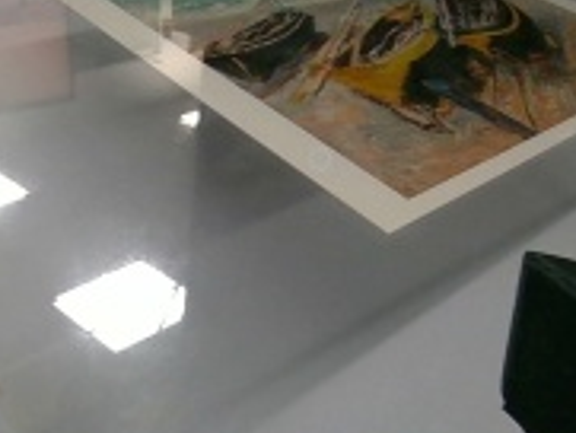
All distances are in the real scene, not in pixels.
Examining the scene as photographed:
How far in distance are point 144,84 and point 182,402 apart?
109 millimetres

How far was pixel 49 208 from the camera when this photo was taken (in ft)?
0.569

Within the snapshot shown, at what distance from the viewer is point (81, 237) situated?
0.172 metres

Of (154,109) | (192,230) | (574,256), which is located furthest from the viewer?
(574,256)

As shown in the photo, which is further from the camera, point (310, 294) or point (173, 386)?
point (310, 294)

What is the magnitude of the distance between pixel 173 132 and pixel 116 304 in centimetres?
6.6

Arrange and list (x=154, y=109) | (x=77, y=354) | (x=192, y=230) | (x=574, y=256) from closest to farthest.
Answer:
(x=77, y=354)
(x=192, y=230)
(x=154, y=109)
(x=574, y=256)

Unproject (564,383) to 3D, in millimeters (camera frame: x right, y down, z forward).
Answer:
(33, 21, 91)

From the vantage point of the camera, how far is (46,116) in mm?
193

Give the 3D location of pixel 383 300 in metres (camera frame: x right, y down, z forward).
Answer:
(0.026, 0.024, 0.201)

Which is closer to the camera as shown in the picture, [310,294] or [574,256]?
[310,294]

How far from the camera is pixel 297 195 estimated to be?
0.215 m

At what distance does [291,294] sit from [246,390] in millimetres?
33

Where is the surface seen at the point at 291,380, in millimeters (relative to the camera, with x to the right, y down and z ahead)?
(0, 40, 171)

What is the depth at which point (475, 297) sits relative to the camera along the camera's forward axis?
0.715 ft

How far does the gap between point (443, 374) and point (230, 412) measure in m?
0.064

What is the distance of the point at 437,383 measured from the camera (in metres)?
0.190

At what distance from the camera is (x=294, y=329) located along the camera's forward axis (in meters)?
0.182

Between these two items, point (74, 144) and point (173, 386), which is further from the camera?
point (74, 144)

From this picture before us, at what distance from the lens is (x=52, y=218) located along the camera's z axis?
17.2cm

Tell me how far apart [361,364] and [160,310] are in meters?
0.054

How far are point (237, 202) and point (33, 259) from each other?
0.064m

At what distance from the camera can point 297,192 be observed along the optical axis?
8.48 inches
